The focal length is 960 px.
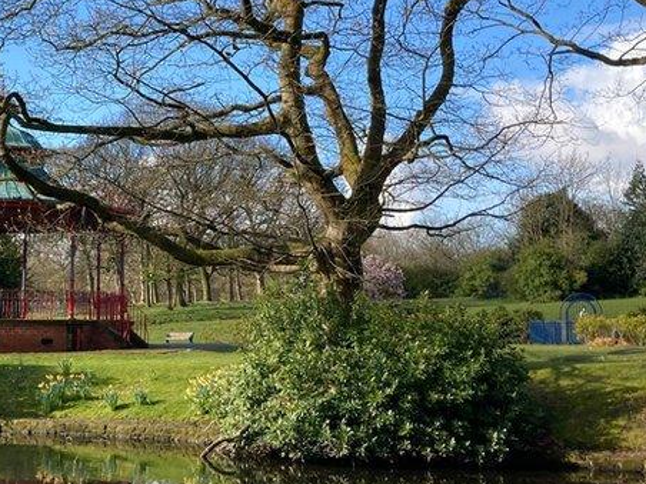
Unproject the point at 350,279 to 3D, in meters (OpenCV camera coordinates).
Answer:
(0.40, 0.57, 14.84)

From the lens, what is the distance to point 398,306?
49.8 feet

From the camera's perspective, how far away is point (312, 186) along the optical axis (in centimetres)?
1408

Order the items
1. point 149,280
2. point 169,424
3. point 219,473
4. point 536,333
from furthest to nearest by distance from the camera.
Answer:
1. point 149,280
2. point 536,333
3. point 169,424
4. point 219,473

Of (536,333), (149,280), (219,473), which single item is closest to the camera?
(219,473)

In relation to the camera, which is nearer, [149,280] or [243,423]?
[243,423]

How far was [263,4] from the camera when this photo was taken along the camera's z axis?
565 inches

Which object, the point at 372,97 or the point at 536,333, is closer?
the point at 372,97

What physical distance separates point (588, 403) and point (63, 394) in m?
9.30

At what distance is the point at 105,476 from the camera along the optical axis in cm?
1273

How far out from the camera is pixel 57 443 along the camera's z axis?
52.8ft

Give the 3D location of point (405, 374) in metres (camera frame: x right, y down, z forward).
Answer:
(1.12, 1.85, 13.65)

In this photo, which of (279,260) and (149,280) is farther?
(149,280)

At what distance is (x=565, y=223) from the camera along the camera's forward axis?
4232 cm

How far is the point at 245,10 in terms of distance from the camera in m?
13.5

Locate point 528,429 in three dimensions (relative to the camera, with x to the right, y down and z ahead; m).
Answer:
(2.91, 2.70, 14.39)

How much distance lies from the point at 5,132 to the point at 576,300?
23208 mm

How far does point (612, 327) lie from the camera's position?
24365 millimetres

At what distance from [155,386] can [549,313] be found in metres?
20.8

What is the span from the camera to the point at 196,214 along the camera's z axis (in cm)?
1406

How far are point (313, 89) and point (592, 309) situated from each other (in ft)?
59.9

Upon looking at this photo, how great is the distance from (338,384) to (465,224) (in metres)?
3.01

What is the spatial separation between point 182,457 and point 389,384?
3.60m
